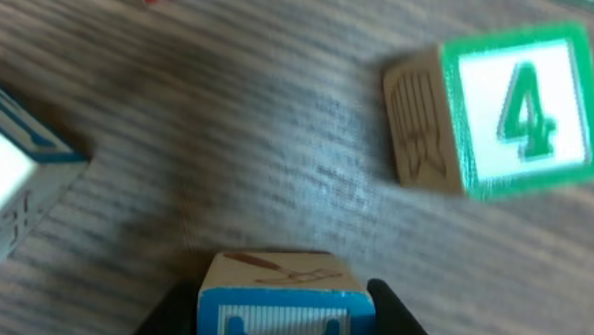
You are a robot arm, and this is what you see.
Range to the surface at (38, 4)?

0.099 meters

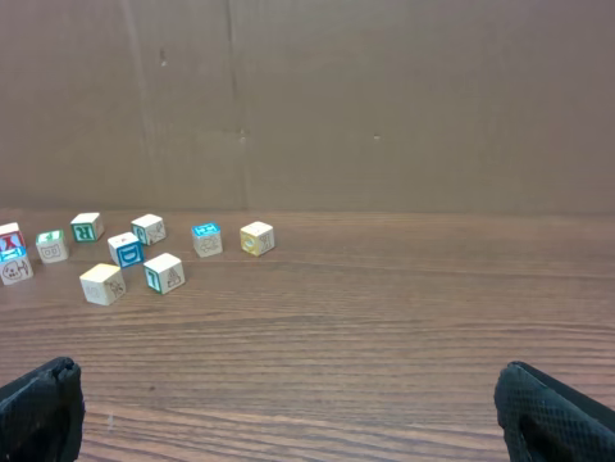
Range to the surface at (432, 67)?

0.541 meters

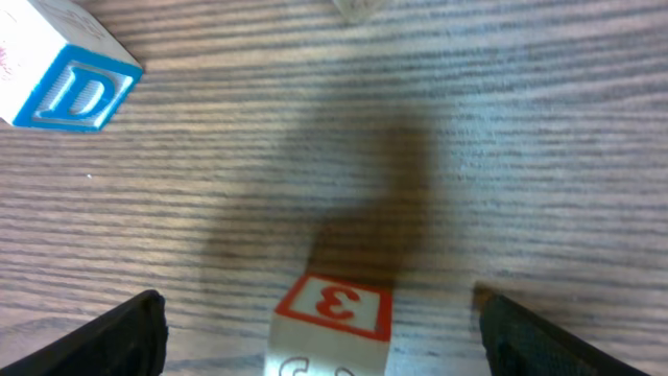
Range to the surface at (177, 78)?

0.116 meters

